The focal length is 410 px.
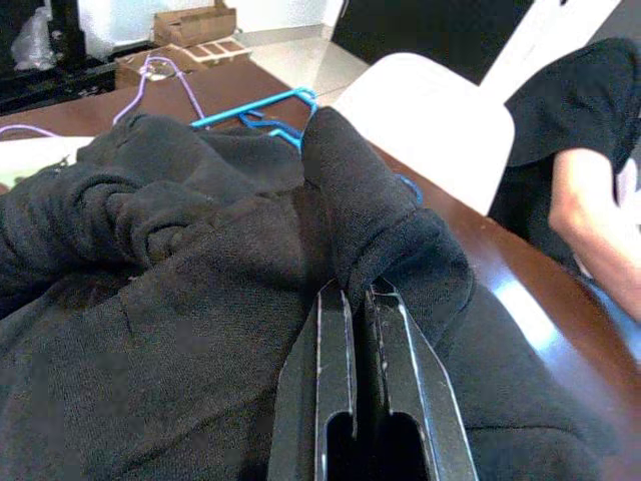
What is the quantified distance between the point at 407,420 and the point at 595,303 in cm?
60.7

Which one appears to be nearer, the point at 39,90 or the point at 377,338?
the point at 377,338

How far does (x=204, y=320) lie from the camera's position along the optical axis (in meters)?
0.107

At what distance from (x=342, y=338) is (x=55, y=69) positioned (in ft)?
3.891

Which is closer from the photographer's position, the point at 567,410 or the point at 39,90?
the point at 567,410

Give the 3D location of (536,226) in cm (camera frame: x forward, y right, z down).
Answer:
(68.0, 35.5, -2.2)

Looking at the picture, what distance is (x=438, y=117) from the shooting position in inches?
26.93

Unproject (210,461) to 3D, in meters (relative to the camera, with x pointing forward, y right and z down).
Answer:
(0.091, -0.026, 0.050)

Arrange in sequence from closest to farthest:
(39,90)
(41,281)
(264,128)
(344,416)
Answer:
(344,416)
(41,281)
(264,128)
(39,90)

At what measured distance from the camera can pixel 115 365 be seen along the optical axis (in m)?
0.106

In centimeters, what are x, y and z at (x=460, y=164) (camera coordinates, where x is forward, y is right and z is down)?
(68.6, 22.9, -12.7)

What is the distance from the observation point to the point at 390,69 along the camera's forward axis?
70.9 centimetres

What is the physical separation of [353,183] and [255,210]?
28mm

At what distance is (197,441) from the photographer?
0.094 metres

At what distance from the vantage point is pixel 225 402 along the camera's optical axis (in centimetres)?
9.8

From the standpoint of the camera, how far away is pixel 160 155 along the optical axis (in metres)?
0.199

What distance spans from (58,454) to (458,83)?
0.710 meters

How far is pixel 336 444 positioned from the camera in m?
0.062

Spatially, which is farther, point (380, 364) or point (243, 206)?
point (243, 206)

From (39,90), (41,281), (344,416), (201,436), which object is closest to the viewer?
(344,416)

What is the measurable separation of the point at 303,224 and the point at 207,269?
0.028 meters

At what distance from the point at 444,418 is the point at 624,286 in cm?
59.7

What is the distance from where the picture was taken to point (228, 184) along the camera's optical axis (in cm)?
16.1
